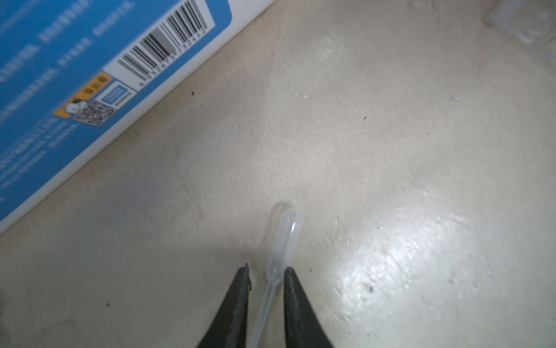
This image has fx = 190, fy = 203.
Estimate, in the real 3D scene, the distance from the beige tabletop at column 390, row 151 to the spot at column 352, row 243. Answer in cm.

4.9 centimetres

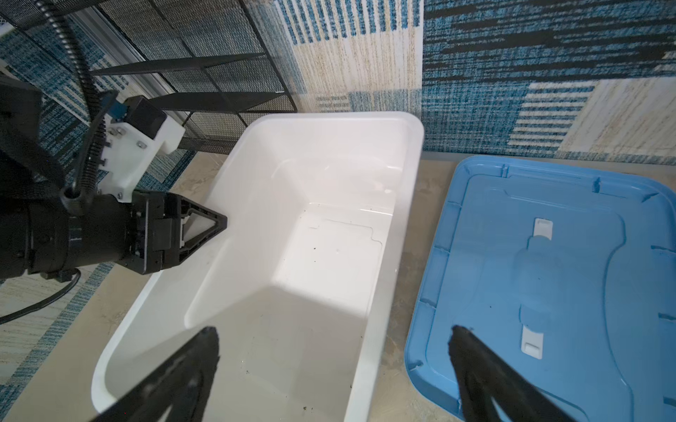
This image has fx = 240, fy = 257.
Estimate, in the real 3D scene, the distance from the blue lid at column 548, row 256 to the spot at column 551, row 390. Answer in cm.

14.0 centimetres

